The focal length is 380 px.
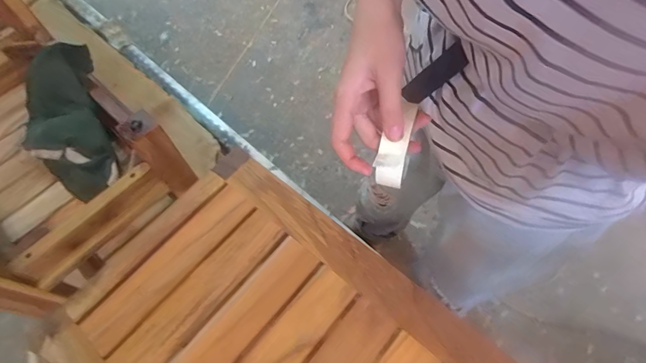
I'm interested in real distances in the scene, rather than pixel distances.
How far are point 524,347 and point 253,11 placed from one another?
5.850 ft

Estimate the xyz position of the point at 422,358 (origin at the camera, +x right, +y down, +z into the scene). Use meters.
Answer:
(0.095, 0.170, 0.367)

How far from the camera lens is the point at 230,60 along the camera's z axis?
1.67 m

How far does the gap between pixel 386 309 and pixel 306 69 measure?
1463mm

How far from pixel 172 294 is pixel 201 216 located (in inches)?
3.59

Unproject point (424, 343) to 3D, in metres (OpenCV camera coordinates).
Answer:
(0.099, 0.158, 0.372)

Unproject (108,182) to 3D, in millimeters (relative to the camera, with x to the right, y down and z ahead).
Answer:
(-321, 1, 575)

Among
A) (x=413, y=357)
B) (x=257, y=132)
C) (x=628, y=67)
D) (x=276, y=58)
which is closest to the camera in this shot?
(x=628, y=67)

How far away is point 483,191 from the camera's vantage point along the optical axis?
42.4 centimetres

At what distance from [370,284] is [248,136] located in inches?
48.96

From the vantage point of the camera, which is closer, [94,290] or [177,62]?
[94,290]

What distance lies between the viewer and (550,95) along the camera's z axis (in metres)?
0.23

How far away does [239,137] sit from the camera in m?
1.11

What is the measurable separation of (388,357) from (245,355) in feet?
0.46

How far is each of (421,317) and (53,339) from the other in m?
0.38

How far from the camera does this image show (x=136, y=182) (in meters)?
0.56

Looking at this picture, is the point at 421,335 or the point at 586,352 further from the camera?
the point at 586,352

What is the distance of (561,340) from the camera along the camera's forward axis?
1.16 m

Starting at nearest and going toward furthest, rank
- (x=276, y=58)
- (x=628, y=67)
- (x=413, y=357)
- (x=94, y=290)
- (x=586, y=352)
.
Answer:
(x=628, y=67) < (x=413, y=357) < (x=94, y=290) < (x=586, y=352) < (x=276, y=58)

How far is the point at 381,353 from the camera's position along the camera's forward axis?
0.37m

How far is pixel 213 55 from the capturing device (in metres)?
1.72

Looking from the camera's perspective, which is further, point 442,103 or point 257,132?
point 257,132

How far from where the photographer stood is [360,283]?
1.326 ft
